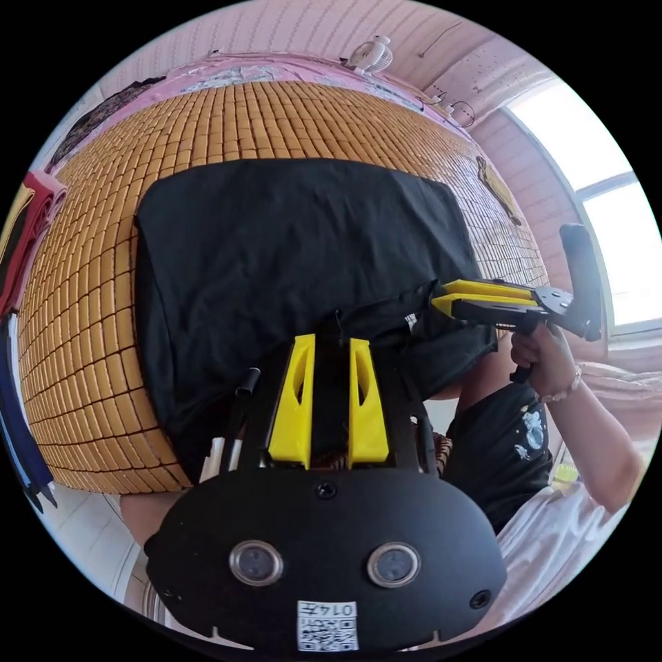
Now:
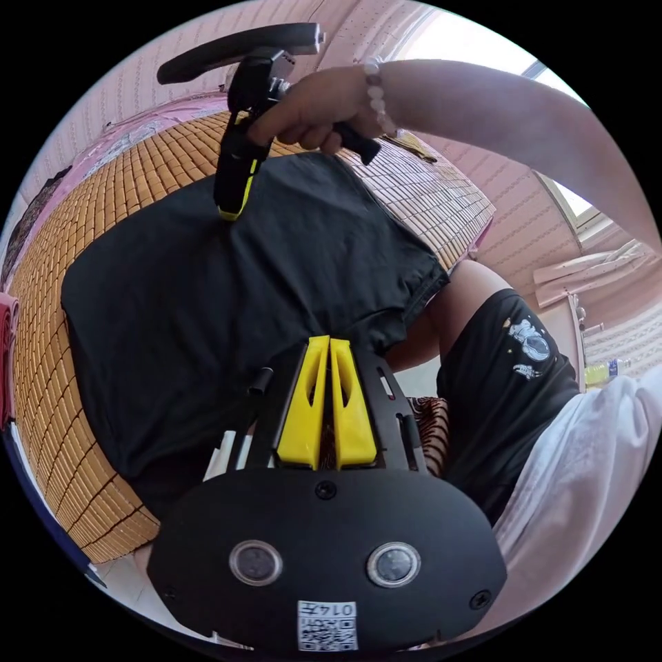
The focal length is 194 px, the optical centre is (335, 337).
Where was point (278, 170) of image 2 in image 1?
[406, 188]
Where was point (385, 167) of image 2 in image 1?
[483, 220]
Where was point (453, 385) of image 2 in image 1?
[462, 437]
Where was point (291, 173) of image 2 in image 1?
[416, 196]
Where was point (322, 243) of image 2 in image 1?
[426, 285]
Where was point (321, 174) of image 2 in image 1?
[438, 209]
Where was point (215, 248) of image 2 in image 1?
[338, 245]
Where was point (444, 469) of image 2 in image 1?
hidden
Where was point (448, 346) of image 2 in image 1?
[468, 403]
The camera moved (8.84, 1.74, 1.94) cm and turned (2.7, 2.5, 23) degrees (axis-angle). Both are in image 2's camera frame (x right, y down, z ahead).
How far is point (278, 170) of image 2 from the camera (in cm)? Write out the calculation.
Match in image 1: (406, 188)
Lens distortion: too large to triangulate
Depth ≈ 22.8 cm
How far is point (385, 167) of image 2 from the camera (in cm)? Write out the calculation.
Match in image 1: (483, 220)
Lens distortion: too large to triangulate
Depth ≈ 34.3 cm
